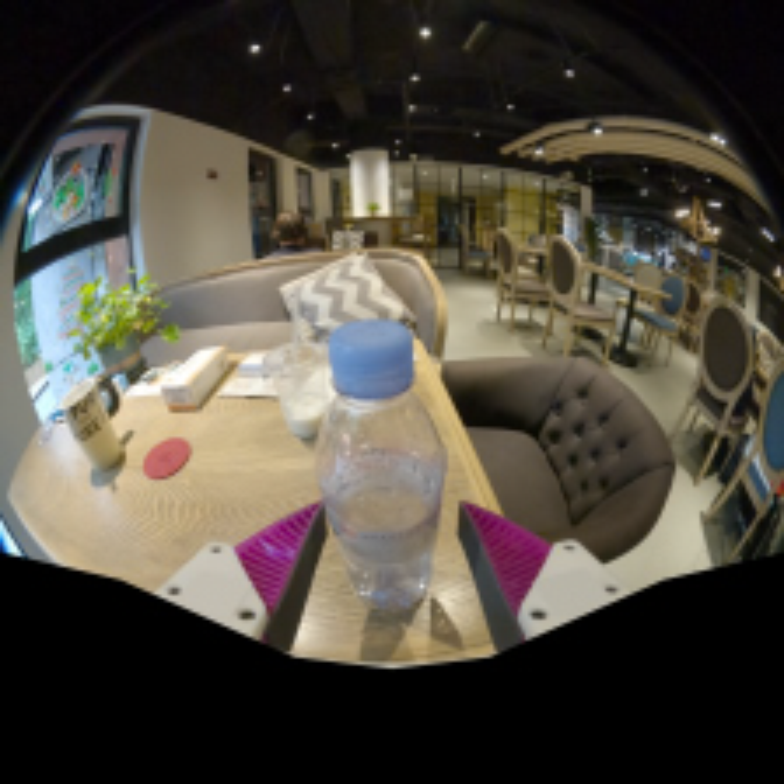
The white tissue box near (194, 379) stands 5.2 cm high.
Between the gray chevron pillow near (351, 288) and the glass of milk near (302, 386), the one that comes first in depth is the glass of milk.
